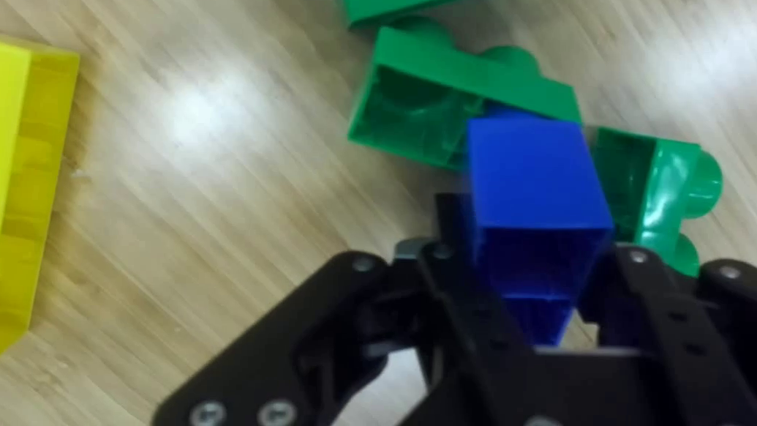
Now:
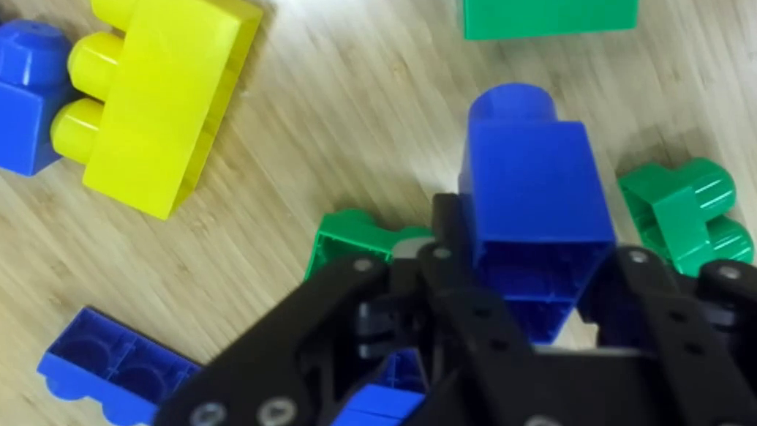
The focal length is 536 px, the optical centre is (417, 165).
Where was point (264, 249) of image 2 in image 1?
[151, 389]
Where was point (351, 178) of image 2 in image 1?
[253, 257]
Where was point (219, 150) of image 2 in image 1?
[56, 260]
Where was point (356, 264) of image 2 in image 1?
on the gripper
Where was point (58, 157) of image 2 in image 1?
out of view
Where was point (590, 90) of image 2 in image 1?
hidden
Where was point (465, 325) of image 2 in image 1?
on the gripper
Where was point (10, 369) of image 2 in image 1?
out of view
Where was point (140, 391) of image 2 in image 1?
out of view
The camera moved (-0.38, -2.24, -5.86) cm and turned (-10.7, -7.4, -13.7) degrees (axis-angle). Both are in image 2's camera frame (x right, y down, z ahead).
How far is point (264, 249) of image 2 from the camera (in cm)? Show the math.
Match in image 1: (151, 389)
Lens distortion: small
Without the rotation = (151, 389) rotated by (10.7, 7.4, 13.7) degrees = (213, 217)
Parallax in x = 213 − 264 = -51 px
Pixels from centre = 213 − 417 = -204 px
Depth = (focal length × move right − pixels from centre × move ahead) / parallax = (536 × (-0.38) − (-204) × (-5.86)) / (-51) = (-203.68 − 1195.44) / (-51) = -1399.12 / (-51) = 27.4 cm
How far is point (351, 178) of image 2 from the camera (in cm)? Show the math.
Match in image 1: (253, 257)
Lens distortion: small
Without the rotation = (253, 257) rotated by (10.7, 7.4, 13.7) degrees = (322, 124)
Parallax in y = 124 − 178 = -54 px
Pixels from centre = 124 − 165 = -41 px
Depth = (focal length × move down − pixels from centre × move ahead) / parallax = (536 × (-2.24) − (-41) × (-5.86)) / (-54) = (-1200.64 − 240.26) / (-54) = -1440.9 / (-54) = 26.7 cm
